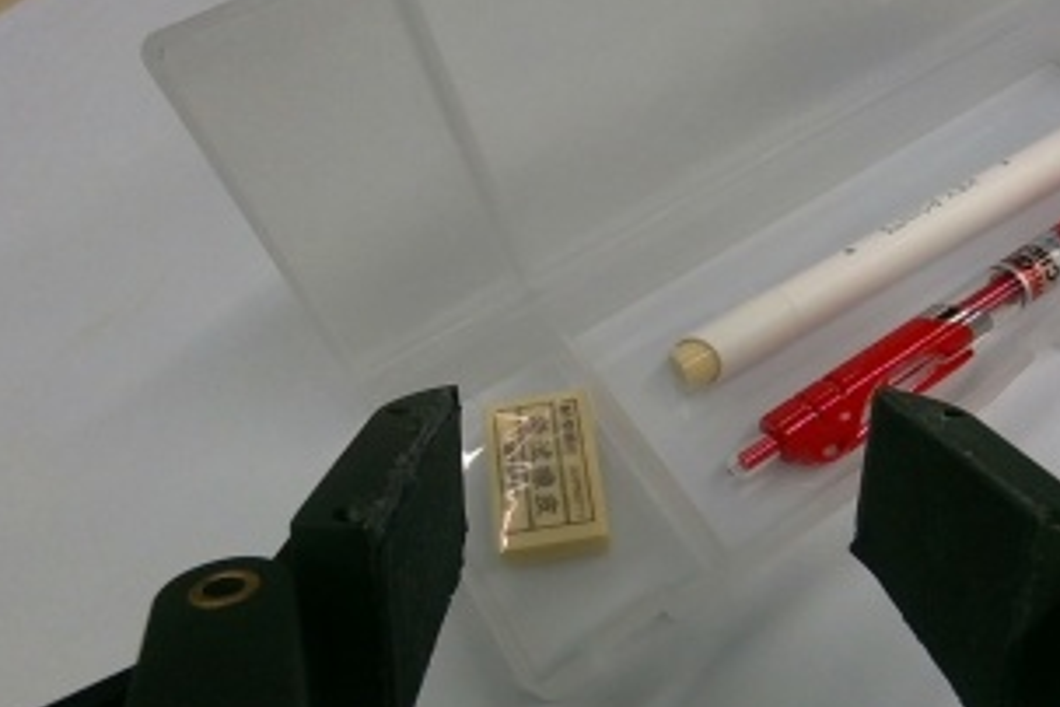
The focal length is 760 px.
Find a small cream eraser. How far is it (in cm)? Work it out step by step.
Location: (550, 502)
Opposite edges: (533, 395), (556, 558)
Apparent size = √((556 − 533)² + (558 − 395)²) = 165 px
True size ≈ 3.4 cm
Distance = focal length × true size ÷ apparent size = 760 × 3.4 ÷ 165 = 15.7 cm
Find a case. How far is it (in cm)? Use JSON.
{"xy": [540, 155], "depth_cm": 15.5}
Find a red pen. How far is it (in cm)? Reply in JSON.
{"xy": [813, 428], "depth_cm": 15.6}
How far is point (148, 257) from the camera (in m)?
0.209
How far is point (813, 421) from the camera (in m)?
0.156
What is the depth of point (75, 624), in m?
0.162
